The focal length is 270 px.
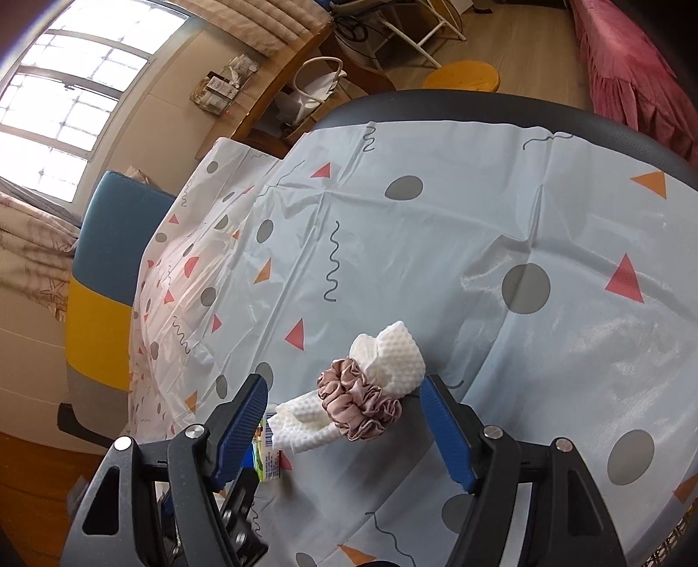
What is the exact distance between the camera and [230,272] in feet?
1.141

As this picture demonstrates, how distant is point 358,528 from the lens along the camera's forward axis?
0.488 feet

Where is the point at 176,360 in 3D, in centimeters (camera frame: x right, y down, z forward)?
(-25.2, 8.6, 34.3)

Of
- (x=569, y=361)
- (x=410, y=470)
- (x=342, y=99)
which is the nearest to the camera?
(x=569, y=361)

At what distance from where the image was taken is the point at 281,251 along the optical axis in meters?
0.277

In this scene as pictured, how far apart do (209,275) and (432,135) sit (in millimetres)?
360

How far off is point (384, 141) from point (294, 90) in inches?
22.56

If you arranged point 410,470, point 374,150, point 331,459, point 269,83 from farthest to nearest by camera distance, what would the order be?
1. point 269,83
2. point 374,150
3. point 331,459
4. point 410,470

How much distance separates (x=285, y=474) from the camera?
0.207 m

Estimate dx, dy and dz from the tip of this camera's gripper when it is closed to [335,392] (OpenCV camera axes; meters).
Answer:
(-0.005, 0.014, 0.018)

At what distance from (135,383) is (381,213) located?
1.016m

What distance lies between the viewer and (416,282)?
171 millimetres

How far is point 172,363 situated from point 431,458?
374mm

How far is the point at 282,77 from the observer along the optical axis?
0.484 m

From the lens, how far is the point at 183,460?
0.186 ft

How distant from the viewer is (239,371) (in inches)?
11.11

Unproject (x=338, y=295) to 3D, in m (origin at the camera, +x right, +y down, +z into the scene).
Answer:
(-0.004, -0.007, 0.214)

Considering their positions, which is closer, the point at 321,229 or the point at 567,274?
the point at 567,274

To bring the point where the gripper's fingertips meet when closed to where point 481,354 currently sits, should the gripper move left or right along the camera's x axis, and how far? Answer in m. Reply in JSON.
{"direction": "right", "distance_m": 0.077}

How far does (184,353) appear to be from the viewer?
0.346 m

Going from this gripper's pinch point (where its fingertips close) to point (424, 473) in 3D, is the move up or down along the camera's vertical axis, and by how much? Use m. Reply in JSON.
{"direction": "down", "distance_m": 0.068}

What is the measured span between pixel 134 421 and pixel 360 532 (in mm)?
969

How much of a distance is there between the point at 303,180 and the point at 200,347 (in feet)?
0.876

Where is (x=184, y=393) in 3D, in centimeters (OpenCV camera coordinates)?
(-23.4, 13.2, 33.1)

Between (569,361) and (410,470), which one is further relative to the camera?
(410,470)

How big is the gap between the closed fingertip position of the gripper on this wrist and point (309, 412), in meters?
0.047

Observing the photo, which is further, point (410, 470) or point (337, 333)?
point (337, 333)
